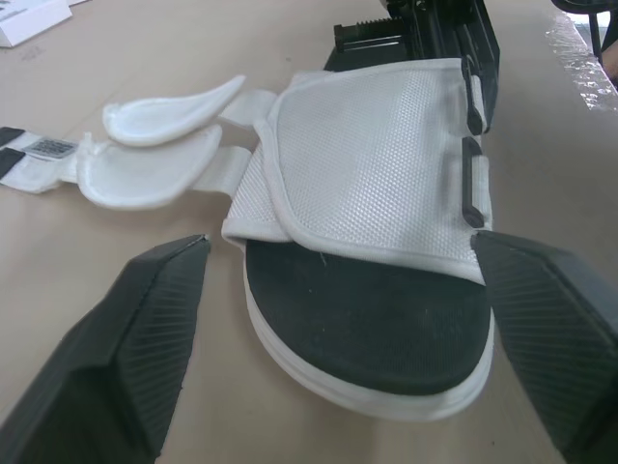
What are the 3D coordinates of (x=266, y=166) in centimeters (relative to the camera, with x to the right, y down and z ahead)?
(-1.7, -2.6, 15.2)

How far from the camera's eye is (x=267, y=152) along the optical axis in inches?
6.15

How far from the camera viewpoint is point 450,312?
0.119 meters

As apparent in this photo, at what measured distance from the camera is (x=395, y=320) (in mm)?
119

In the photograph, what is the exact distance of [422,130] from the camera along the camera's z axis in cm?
15.0

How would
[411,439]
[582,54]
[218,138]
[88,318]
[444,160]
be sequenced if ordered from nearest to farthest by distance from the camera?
[88,318] → [411,439] → [444,160] → [218,138] → [582,54]

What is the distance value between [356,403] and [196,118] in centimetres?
14.0

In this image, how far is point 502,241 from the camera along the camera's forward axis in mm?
86

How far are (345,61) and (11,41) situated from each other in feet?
1.305

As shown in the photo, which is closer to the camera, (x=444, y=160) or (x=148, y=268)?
(x=148, y=268)

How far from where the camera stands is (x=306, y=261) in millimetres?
137

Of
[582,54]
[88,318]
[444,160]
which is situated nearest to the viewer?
[88,318]

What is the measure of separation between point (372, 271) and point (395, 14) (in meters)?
0.149

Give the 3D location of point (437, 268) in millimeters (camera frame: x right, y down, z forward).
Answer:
(40, 11, 120)

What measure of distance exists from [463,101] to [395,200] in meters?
0.056

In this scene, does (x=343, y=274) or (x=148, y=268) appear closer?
(x=148, y=268)

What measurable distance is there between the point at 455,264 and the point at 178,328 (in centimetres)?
8.4

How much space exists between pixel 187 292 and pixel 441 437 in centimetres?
8.8

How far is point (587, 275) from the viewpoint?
0.066 metres

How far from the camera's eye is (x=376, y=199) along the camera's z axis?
13.5 cm

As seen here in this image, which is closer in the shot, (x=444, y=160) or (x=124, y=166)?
(x=444, y=160)

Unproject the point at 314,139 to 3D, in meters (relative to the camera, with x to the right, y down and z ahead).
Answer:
(0.002, -0.038, 0.157)

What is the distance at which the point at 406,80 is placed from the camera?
163 millimetres
